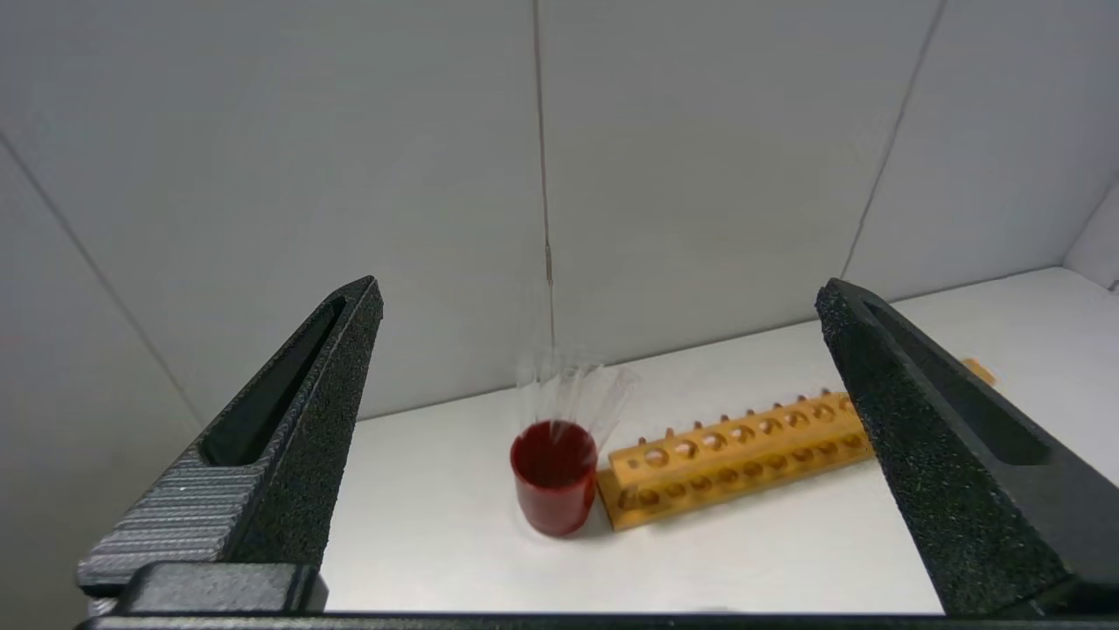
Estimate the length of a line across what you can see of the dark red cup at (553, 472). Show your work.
Physical size ≈ 11.0 cm
Endpoints: (553, 421), (553, 535)
Size in the image = 535 − 421 = 114 px
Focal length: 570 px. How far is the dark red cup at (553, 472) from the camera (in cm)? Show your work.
Distance from the camera = focal length × physical size / size in the image = 570 × 11.0 / 114 = 55.0 cm
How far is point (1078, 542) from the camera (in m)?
0.06
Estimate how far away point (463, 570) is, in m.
0.54
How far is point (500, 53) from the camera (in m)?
0.46
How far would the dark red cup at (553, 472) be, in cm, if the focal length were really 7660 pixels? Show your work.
Distance from the camera = focal length × physical size / size in the image = 7660 × 11.0 / 114 = 739.1 cm
